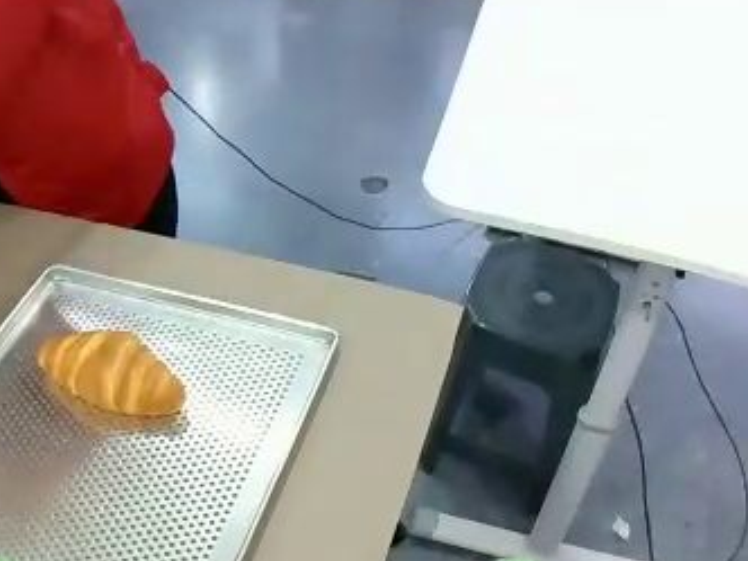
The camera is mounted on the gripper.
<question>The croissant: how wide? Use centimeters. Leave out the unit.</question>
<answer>7</answer>
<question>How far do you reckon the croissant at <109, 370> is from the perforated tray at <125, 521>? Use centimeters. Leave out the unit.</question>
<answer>13</answer>
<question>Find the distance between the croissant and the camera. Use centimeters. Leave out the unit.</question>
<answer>66</answer>
